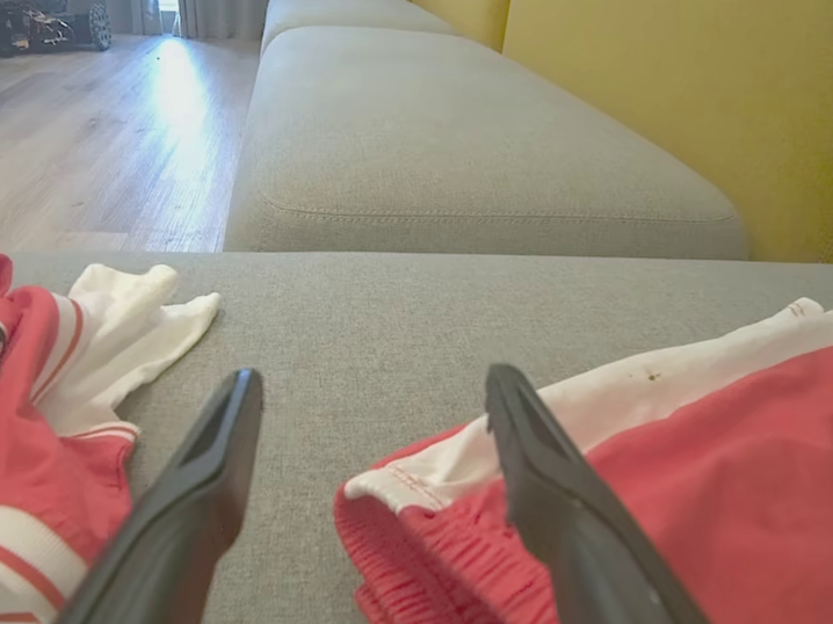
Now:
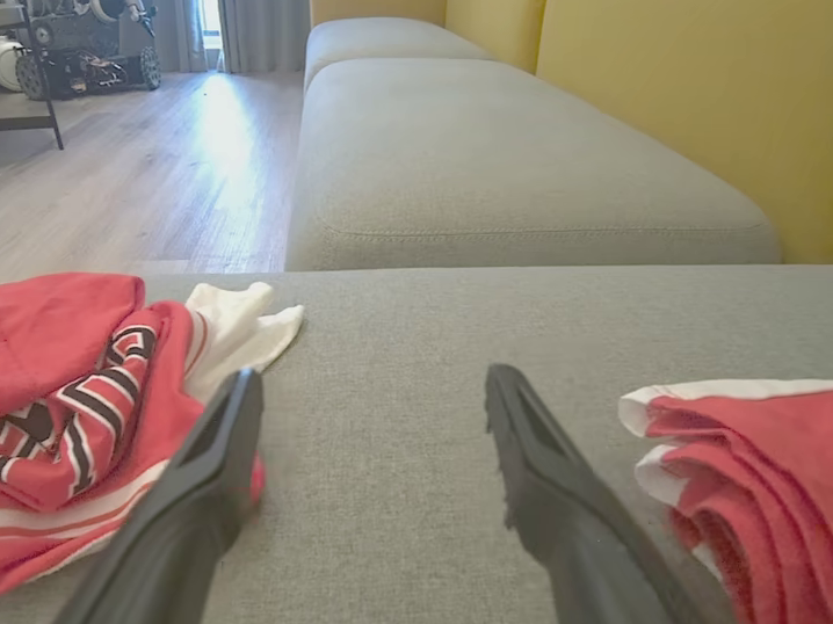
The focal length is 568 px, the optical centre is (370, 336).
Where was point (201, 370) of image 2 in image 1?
[72, 376]
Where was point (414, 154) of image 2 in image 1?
[369, 126]
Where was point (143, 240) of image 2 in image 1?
[79, 210]
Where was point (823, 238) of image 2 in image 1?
[791, 234]
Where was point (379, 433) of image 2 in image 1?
[295, 461]
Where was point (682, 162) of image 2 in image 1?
[650, 149]
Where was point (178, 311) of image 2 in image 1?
[40, 300]
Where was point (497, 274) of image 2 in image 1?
[451, 262]
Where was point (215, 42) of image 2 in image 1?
[171, 4]
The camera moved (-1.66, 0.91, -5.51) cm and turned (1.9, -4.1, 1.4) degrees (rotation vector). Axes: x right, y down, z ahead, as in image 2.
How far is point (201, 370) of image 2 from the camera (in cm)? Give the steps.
In image 1: (72, 376)
Lens distortion: small
With the camera's turn undone = (72, 376) rotated by (-1.9, 4.1, -1.4) degrees = (122, 400)
Disparity in x = 122 - 201 = -79 px
Pixels from centre = 122 - 370 = -248 px
Depth = (focal length × move right - pixels from centre × move ahead) / disparity = (568 × (-1.66) - (-248) × (-5.51)) / (-79) = (-942.88 - 1366.48) / (-79) = -2309.36 / (-79) = 29.2 cm
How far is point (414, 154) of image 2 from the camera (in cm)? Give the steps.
In image 1: (369, 126)
Lens distortion: small
With the camera's turn undone = (369, 126) rotated by (-1.9, 4.1, -1.4) degrees = (405, 146)
Disparity in x = 405 - 414 = -9 px, too small to triangulate
Depth by eye ≈ 72.2 cm
